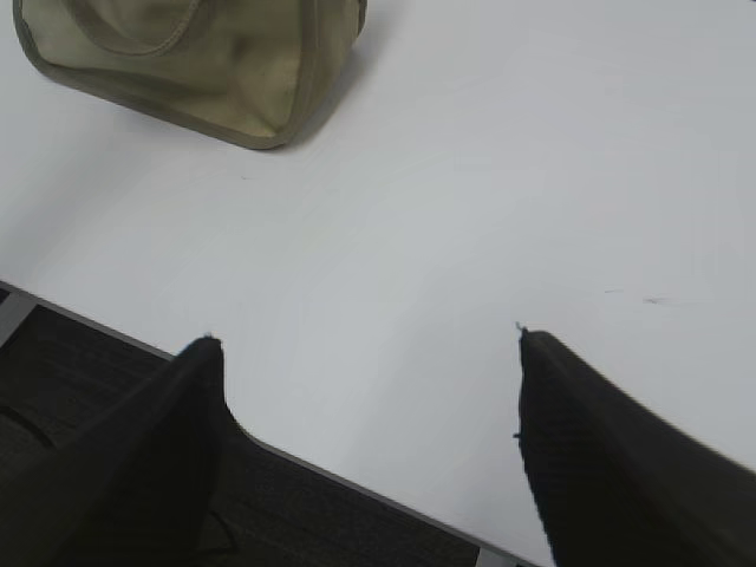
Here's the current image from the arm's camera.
### In which direction and by how much should the end effector translate sideways to align with the bag near <238, 71>, in m? Tell me briefly.
Something like 0.093 m left.

### Wrist camera view: which way, up or down, to aim the gripper at the bag near <238, 71>? Answer in a sentence.
Camera frame says up.

### Determine the axial distance between the fingertips and the bag near <238, 71>. (in m) Tell me briefly.
Roughly 0.347 m.

